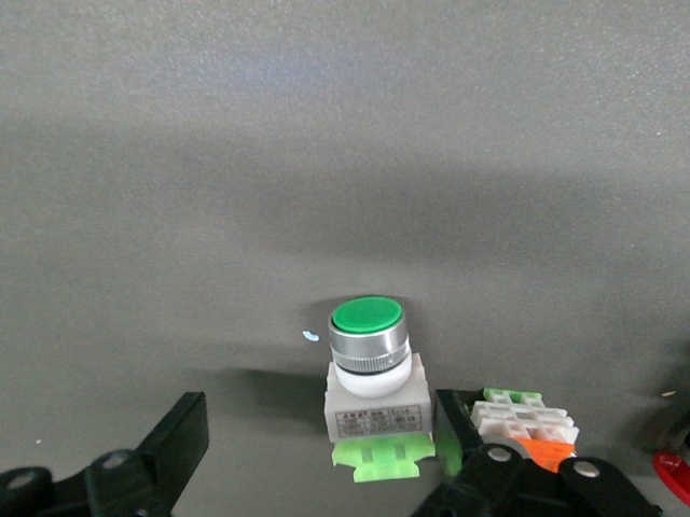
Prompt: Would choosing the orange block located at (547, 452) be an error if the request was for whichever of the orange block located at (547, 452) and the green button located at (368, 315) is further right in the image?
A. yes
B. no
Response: B

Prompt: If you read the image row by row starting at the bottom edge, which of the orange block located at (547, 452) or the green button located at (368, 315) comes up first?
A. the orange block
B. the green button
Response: A

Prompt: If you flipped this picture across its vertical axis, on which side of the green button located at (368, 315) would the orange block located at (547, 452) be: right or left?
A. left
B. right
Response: A

